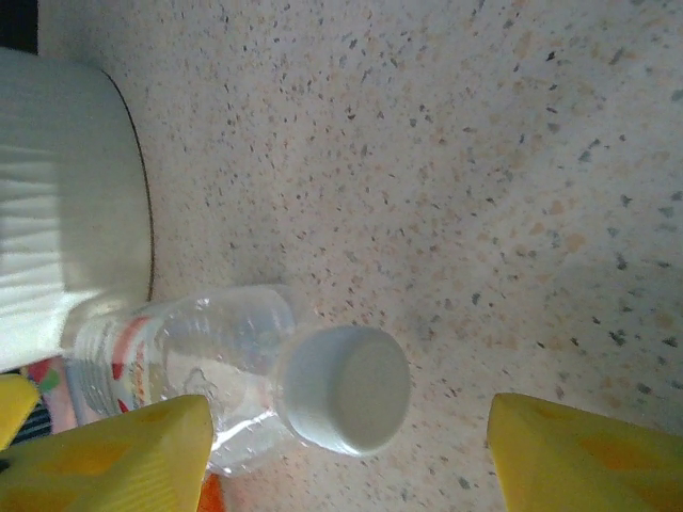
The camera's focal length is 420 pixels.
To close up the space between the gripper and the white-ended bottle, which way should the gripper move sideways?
Left
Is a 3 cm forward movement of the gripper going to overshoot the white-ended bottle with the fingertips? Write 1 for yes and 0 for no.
1
